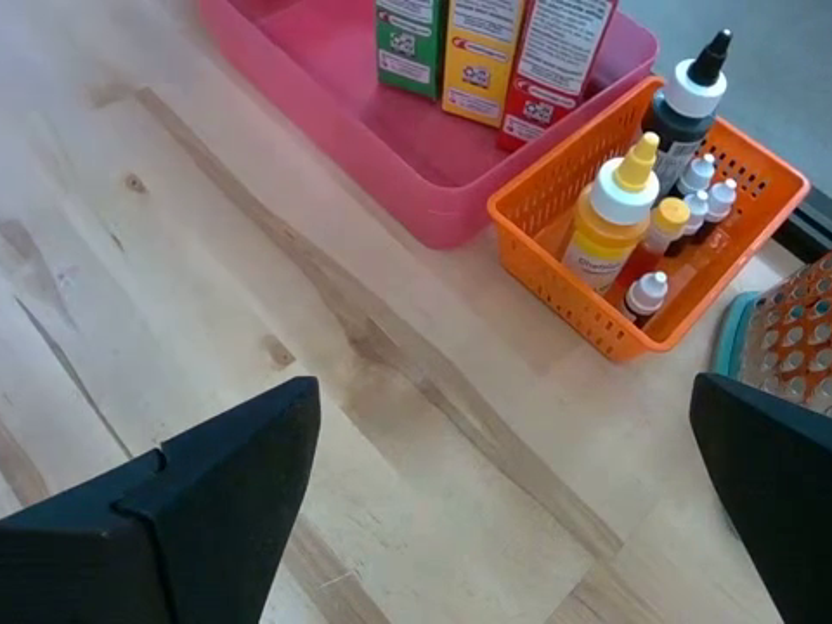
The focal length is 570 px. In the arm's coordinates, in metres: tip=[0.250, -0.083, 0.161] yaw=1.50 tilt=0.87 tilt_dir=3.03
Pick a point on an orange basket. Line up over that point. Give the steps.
Orange basket: pixel (533, 201)
Going straight down, the gripper lands at: (473, 532)
Error right in the picture ≈ 0.031 m
Error up in the picture ≈ 0.165 m
Picture right, in the arm's axes = (cos(yaw), sin(yaw)) = (cos(1.50), sin(1.50)) = (0.071, 0.997)
Picture up, in the arm's axes = (-sin(yaw), cos(yaw)) = (-0.997, 0.071)
Move = error right × picture right + error up × picture up = 0.031 × (0.071, 0.997) + 0.165 × (-0.997, 0.071) = (-0.162, 0.043) m
New position = tip + move = (0.250, -0.083) + (-0.162, 0.043) = (0.088, -0.040) m
Distance to move = √((-0.162)² + 0.043²) = 0.168 m
Lined up before moving (within 0.02 m)? 0.168 ≥ 0.02, so no
